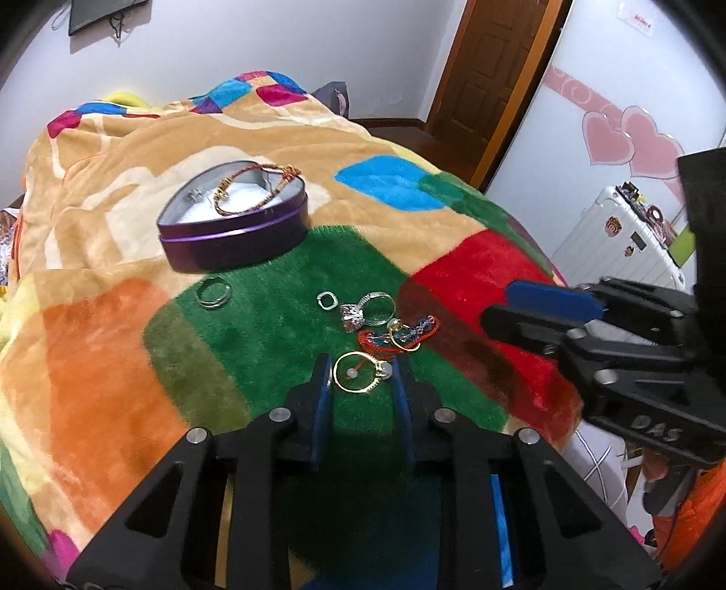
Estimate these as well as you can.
Could you estimate how far the spot at x=571, y=177 is from the camera? Answer: 74.8 cm from the camera.
Which one is deeper in the image, the spot at x=268, y=73 or the spot at x=204, y=324? Answer: The spot at x=268, y=73, by depth.
How far does the spot at x=574, y=170 lie from the point of view of this shot? Answer: About 72.4 cm.
Looking at this photo, what's the depth of the spot at x=541, y=140? Answer: Roughly 79.6 cm.
